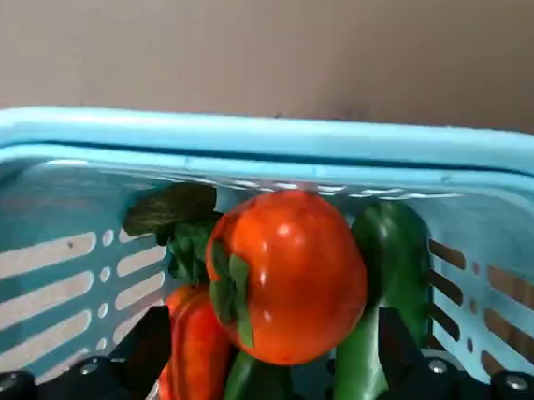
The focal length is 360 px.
Estimate the distance between the fingertips and the slatted light-blue plastic basket at (x=352, y=132).
10.2 cm
